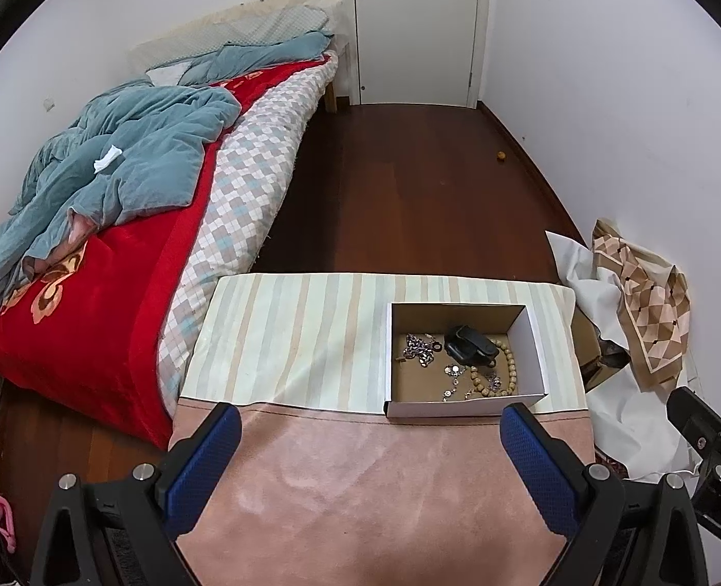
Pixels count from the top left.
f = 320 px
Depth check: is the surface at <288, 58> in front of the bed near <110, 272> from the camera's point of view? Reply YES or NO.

NO

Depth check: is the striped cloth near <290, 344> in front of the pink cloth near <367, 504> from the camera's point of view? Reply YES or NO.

NO

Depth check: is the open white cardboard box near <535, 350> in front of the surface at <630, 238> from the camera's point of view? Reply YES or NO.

YES

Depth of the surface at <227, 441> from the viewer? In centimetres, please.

9.3

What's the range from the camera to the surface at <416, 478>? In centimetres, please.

31.0

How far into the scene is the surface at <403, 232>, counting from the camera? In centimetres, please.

117.5

